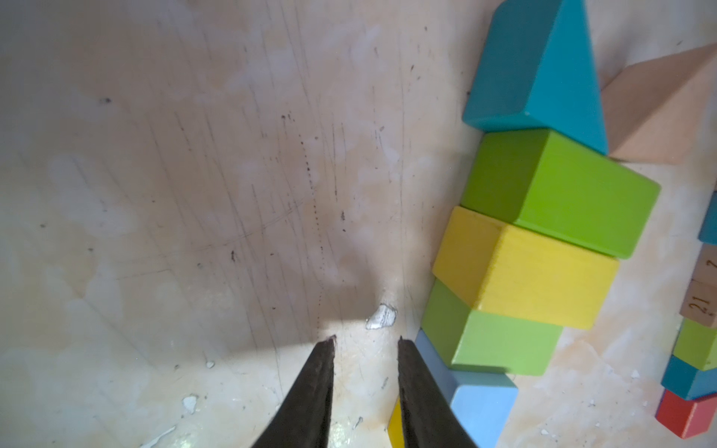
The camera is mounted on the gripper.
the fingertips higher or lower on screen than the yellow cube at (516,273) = lower
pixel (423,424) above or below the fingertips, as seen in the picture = below
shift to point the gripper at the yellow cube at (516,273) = 5.2 centimetres right and 3.4 centimetres up
